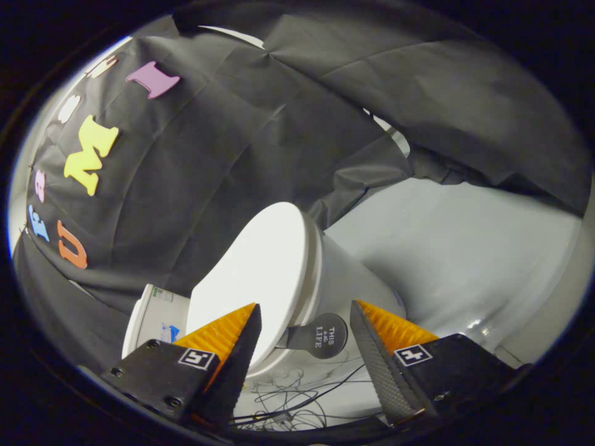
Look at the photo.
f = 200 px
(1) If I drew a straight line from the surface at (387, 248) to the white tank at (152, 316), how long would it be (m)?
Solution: They're about 0.780 m apart.
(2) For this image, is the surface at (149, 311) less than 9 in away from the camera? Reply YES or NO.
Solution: NO
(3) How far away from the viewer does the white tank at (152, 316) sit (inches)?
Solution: Close to 14.6 in.
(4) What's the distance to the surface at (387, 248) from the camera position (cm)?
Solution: It's about 63.9 cm away.
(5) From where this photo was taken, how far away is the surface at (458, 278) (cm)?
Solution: Looks like 35.2 cm.
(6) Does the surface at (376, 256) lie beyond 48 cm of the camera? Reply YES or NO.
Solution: YES
